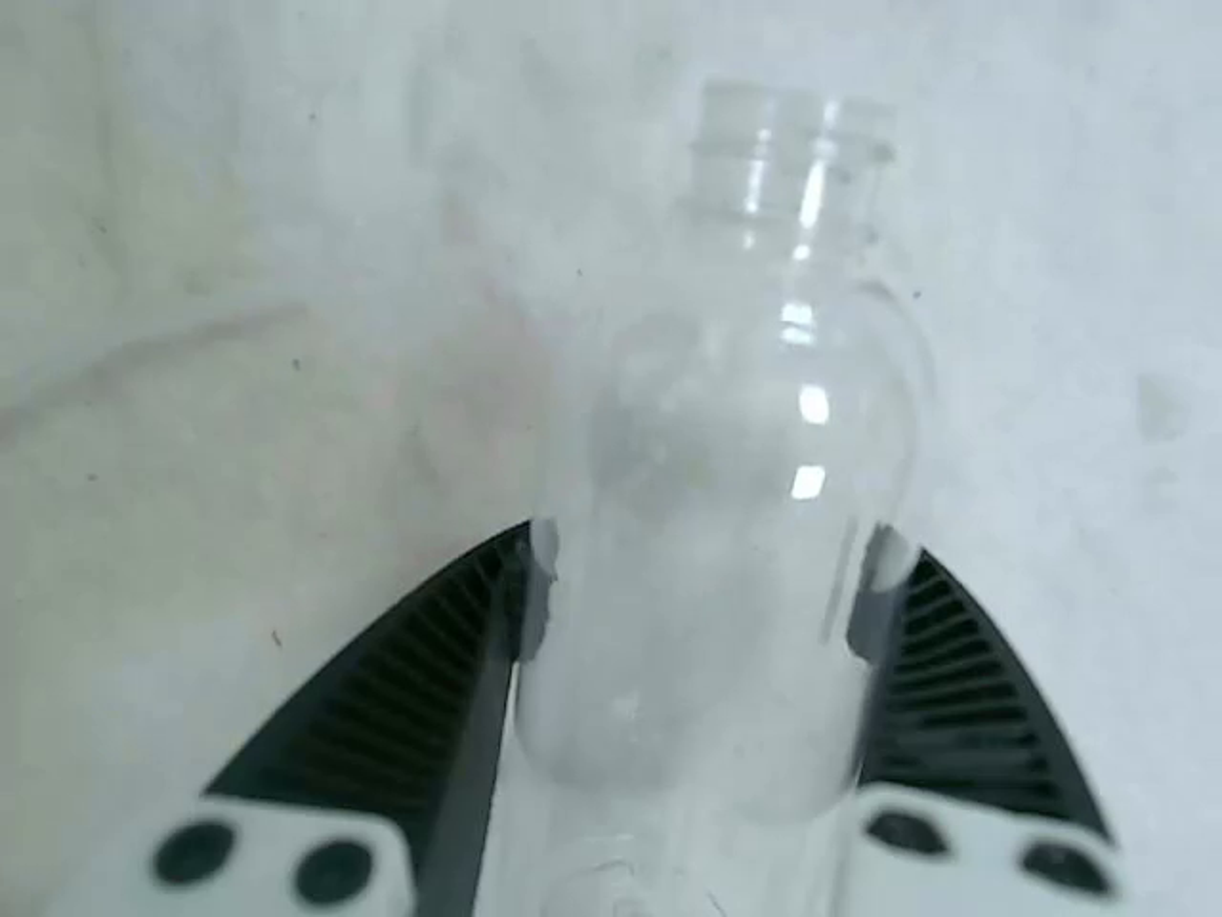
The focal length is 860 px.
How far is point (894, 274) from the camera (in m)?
0.138
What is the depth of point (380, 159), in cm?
12.9
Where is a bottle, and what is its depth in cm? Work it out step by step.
Position in the image: (722, 554)
Edge pixels: (542, 490), (901, 533)
Apparent span = sqrt((901 - 542)^2 + (533 - 490)^2) = 362 px
True span ≈ 5.8 cm
Distance from the camera = focal length * true span / apparent span = 860 * 5.8 / 362 = 13.8 cm
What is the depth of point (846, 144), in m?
0.132
